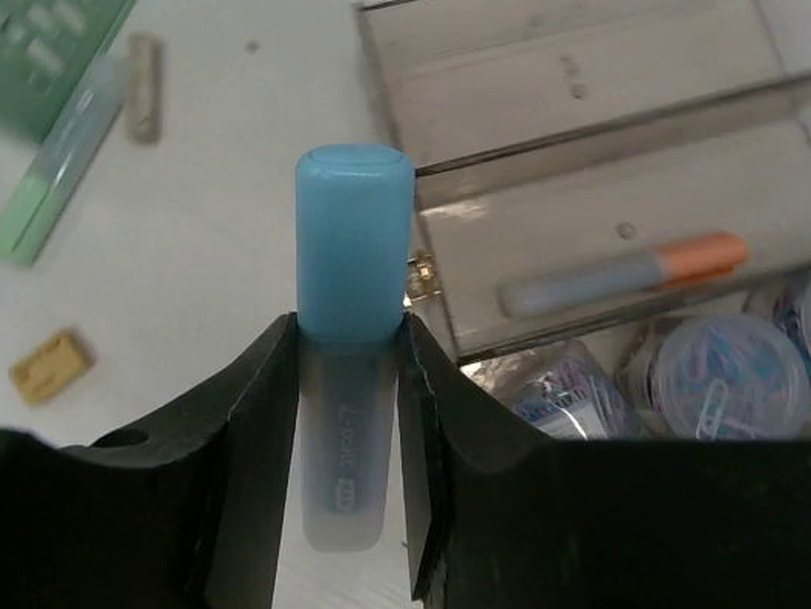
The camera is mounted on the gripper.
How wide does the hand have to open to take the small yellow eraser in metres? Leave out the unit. 0.022
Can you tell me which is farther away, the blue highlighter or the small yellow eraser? small yellow eraser
